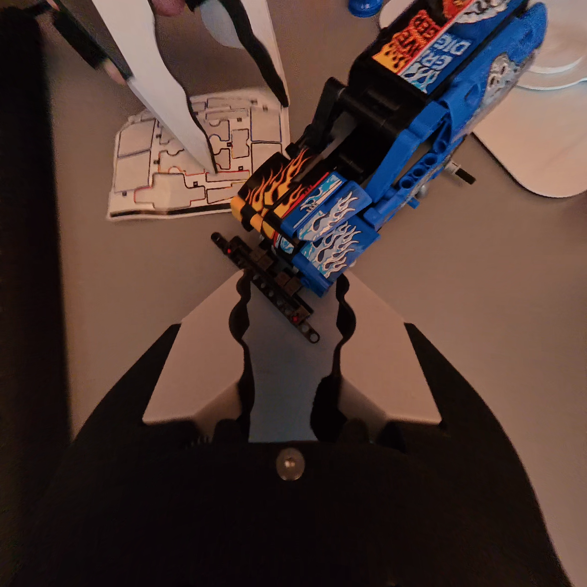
- Compute the norm of the vector from the sticker sheet at (159, 190) to point (415, 73). No need to be exact. Use a full sentence.
- The segment joining the sticker sheet at (159, 190) and point (415, 73) has a length of 7 in.
- What's the z-distance of point (3, 250) from the camera? No need to be exact. Use a full sentence.
- From the viewpoint of this photo, point (3, 250) is 7 in away.
- Which of point (439, 25) and the sticker sheet at (159, 190) is the camera farther from? Use a full sentence.
- In terms of distance to the camera, between point (439, 25) and the sticker sheet at (159, 190) the larger belongs to the sticker sheet at (159, 190).
- If you stretched a string from point (492, 42) straight to the black beam at (270, 286), how long would it be? No need to be exact. Use a full sentence.
- The Euclidean distance from point (492, 42) to the black beam at (270, 286) measures 6 in.
- camera to the black beam at (270, 286) distance pls
No need to be exact. Use a full sentence.
- The distance between the lens and the black beam at (270, 286) is 7 in.
- how far between point (390, 339) and point (86, 320)
No need to be exact. Use a full sentence.
- The direct distance between point (390, 339) and point (86, 320) works out to 8 in.
- Depth to point (86, 320), please. No need to be exact. Use a full sentence.
- Looking through the camera, point (86, 320) is about 7 in away.
